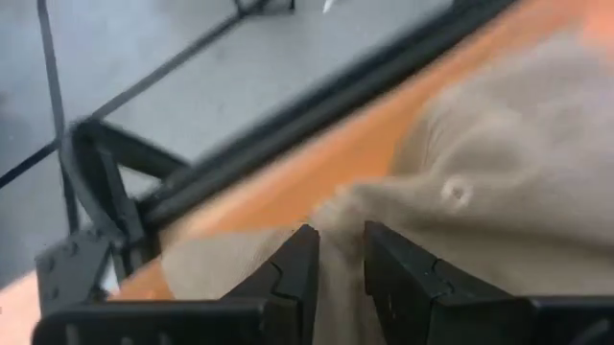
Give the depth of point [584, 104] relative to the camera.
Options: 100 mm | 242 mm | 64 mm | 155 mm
100 mm
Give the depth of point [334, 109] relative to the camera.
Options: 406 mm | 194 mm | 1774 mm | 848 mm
194 mm
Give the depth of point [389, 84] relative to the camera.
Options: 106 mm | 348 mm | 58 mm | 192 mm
192 mm
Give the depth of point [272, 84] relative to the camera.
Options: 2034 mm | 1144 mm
1144 mm
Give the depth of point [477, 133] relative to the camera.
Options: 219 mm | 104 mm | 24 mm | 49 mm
104 mm
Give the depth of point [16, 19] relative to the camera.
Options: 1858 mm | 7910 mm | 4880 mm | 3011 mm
1858 mm
